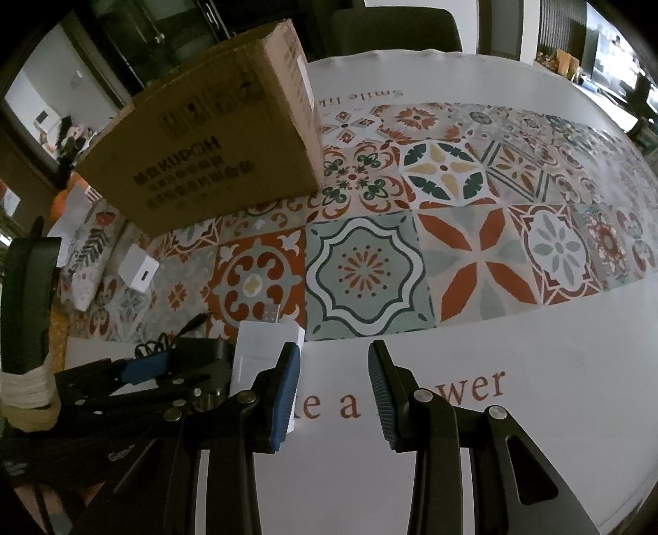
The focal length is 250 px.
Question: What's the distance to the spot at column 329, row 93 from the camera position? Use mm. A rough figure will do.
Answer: 315 mm, roughly.

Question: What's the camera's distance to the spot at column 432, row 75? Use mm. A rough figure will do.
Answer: That's 298 mm.

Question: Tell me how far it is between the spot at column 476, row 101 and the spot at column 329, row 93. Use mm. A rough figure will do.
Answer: Looks like 226 mm.

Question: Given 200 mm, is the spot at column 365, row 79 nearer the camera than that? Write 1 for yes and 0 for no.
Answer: 0

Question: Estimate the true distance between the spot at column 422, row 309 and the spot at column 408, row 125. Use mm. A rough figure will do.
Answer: Roughly 220 mm.

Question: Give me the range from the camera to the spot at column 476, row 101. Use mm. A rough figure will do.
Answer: Roughly 253 mm from the viewpoint.

